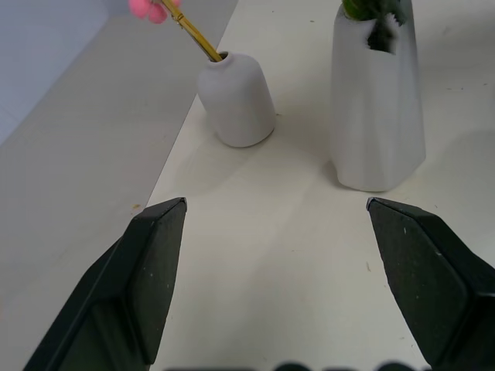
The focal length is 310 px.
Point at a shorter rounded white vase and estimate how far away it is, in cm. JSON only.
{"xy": [236, 98], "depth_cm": 31.2}
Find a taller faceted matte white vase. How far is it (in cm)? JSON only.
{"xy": [376, 100], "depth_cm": 21.0}
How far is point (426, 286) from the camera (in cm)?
7.2
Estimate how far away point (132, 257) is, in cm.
6.5
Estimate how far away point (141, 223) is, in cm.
7.6
